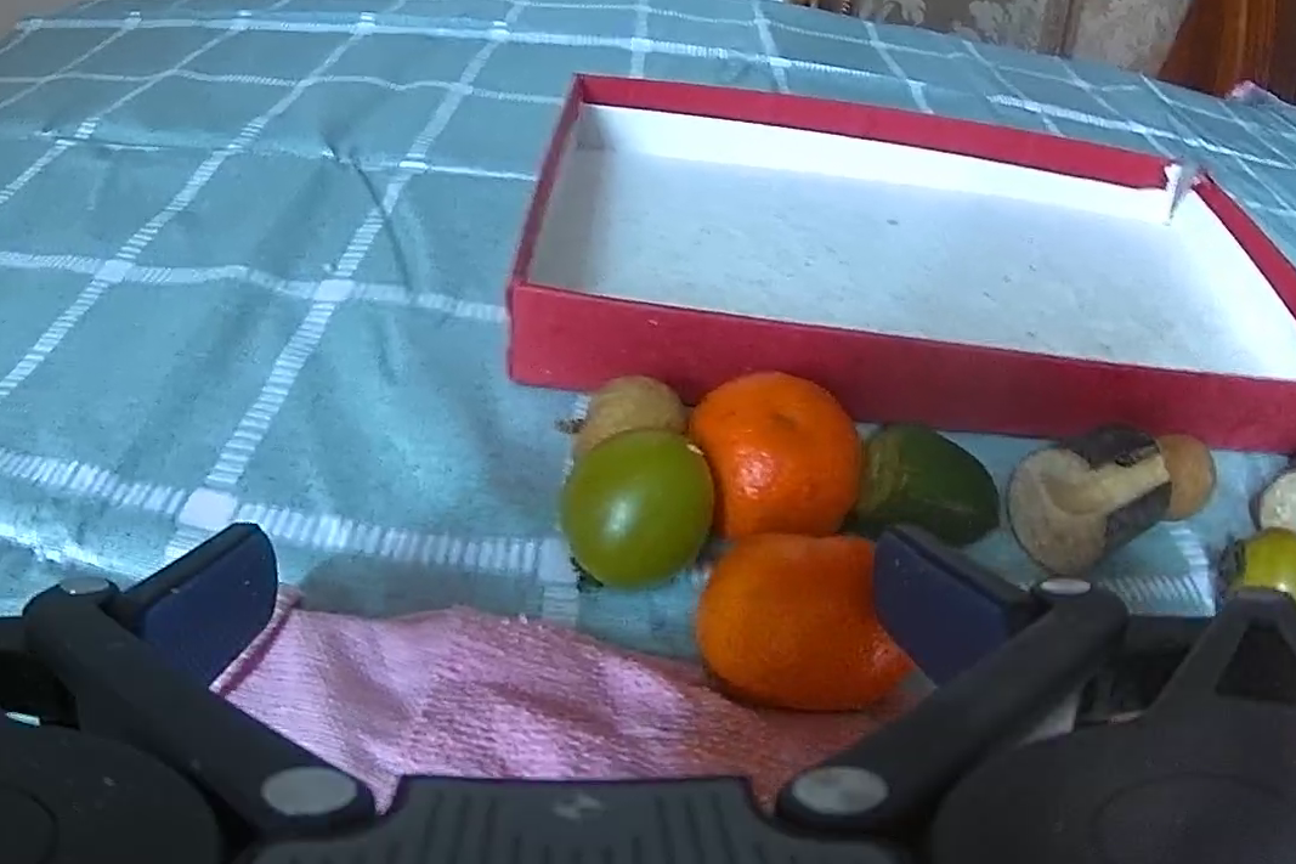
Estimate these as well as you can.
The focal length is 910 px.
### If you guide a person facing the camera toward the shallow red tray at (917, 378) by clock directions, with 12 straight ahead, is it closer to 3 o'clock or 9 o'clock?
9 o'clock

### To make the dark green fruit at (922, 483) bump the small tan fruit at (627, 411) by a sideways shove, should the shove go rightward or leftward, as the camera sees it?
leftward

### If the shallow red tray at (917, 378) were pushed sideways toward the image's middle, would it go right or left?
left

